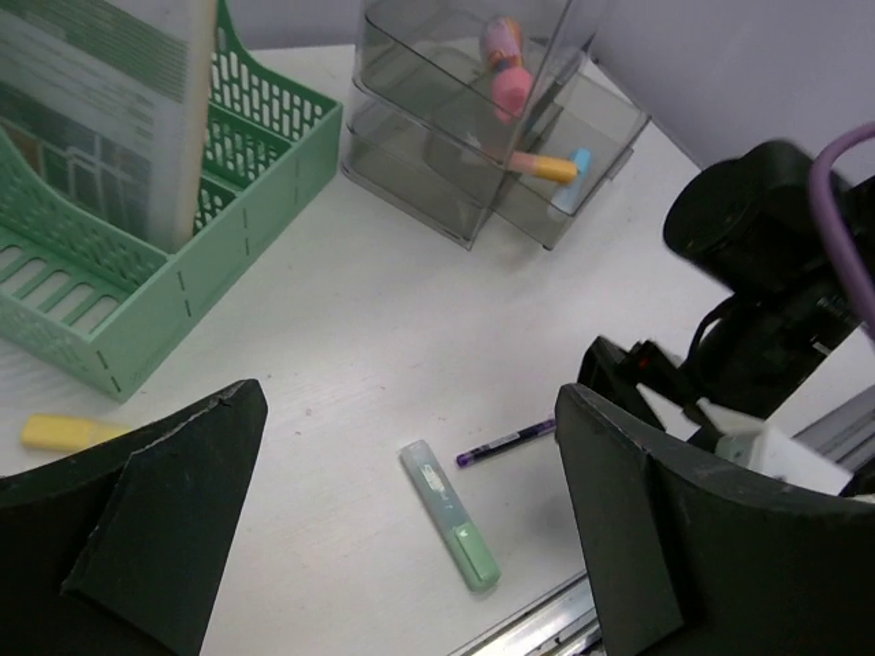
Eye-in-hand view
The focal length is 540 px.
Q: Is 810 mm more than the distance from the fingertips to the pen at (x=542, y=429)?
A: yep
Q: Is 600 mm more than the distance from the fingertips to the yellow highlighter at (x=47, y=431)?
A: yep
